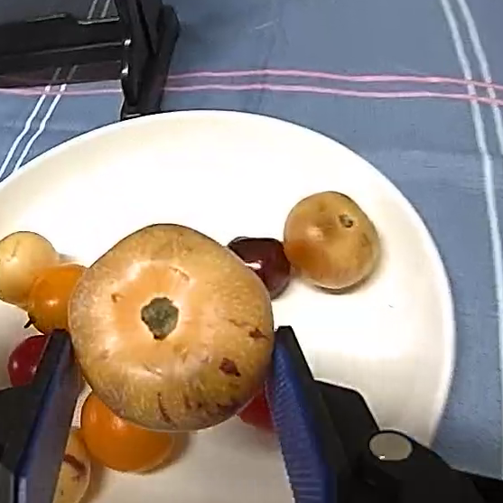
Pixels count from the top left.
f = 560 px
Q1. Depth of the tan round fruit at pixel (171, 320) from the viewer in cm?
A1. I'd say 11.0 centimeters.

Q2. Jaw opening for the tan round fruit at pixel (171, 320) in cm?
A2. I'd put it at 4.2 centimeters.

